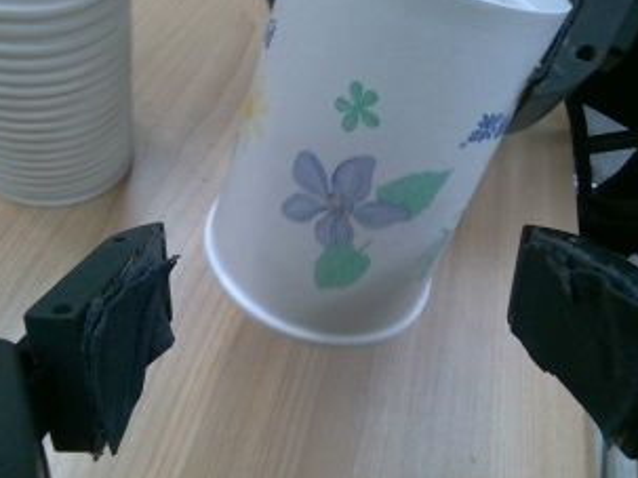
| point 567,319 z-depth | 8 centimeters |
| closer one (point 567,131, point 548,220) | point 548,220 |
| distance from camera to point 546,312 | 8 centimeters |
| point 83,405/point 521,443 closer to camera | point 83,405 |
